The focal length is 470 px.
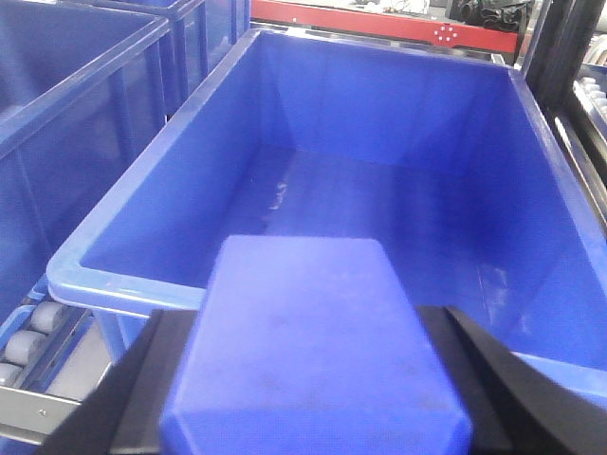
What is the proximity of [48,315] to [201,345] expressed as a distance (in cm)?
46.0

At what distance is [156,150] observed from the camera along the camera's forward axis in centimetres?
38.1

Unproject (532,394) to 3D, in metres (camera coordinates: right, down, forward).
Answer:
(0.037, 0.030, 0.077)

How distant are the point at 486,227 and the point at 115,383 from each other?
52.8 centimetres

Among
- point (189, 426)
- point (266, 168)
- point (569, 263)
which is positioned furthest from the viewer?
point (266, 168)

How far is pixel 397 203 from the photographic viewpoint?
0.626m

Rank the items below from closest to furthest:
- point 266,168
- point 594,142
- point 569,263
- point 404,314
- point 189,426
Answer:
point 189,426 → point 404,314 → point 569,263 → point 266,168 → point 594,142

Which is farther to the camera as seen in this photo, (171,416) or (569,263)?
(569,263)

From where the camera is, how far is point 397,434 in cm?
6.2

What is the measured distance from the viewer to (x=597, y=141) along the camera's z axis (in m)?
0.788

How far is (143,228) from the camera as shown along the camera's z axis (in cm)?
35.9

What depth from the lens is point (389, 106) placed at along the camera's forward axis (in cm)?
64.6

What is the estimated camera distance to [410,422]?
2.45 inches

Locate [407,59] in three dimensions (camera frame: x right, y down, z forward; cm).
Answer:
(13.6, -19.7, 60.9)

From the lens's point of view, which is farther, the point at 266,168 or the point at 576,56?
the point at 576,56

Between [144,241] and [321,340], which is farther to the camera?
[144,241]

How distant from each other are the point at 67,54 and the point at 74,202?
30.4 centimetres

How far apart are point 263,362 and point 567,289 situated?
0.345 m

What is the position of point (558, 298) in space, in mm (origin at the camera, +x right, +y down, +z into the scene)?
(194, 66, 359)

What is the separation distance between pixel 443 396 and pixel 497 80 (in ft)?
2.013

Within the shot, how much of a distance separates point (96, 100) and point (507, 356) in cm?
51.3

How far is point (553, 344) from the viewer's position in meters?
0.355

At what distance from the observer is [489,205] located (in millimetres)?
553
